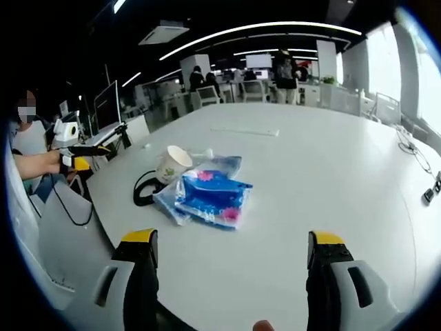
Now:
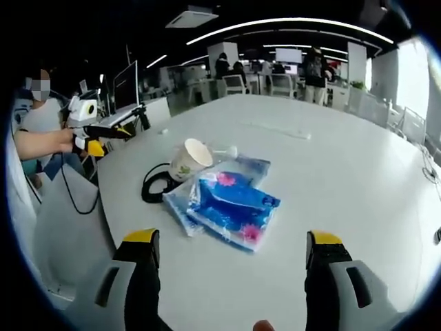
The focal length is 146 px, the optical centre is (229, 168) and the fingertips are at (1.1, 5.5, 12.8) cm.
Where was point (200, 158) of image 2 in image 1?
[182, 161]
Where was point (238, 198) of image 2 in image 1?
[216, 186]
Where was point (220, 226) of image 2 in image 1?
[204, 212]
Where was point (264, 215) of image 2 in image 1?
[239, 196]
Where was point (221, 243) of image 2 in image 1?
[206, 226]
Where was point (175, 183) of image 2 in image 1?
[162, 185]
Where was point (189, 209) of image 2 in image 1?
[177, 203]
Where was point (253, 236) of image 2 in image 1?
[233, 216]
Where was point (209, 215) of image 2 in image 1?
[194, 205]
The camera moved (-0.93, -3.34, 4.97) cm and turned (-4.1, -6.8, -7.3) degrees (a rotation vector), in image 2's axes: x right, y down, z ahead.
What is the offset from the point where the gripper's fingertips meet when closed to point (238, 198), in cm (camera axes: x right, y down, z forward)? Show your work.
Same point in image 1: (216, 186)
Lens distortion: small
With the camera's turn undone = (216, 186) rotated by (4.1, 6.8, 7.3) degrees = (232, 175)
Disparity in y = 175 - 198 = -23 px
Pixels from centre = 175 - 168 = 7 px
Depth = (focal length * move down - pixels from centre * move ahead) / disparity = (146 * (-3.34) - 7 * 4.97) / (-23) = (-487.64 - 34.79) / (-23) = -522.43 / (-23) = 22.7 cm
Right of the camera = (x - centre x) * depth / focal length = (238 - 229) * 22.7 / 146 = 1.4 cm
Down from the camera = (y - centre y) * depth / focal length = (198 - 168) * 22.7 / 146 = 4.7 cm
Offset = (right, down, depth) - fingertips = (1.4, 4.7, 22.7) - (1.1, 5.5, 12.8) = (0.3, -0.8, 9.9) cm
Would the fingertips close on that exact spot? no
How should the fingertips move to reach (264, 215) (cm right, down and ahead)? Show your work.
Same point in image 1: (239, 196)
Lens distortion: too large to triangulate
Estimated depth ~ 19.7 cm
Right of the camera ~ 4.9 cm
Down from the camera ~ 6.7 cm
Offset = (right, down, depth) - fingertips = (4.9, 6.7, 19.7) - (1.1, 5.5, 12.8) = (3.8, 1.2, 6.9) cm
Would the fingertips close on that exact spot? no
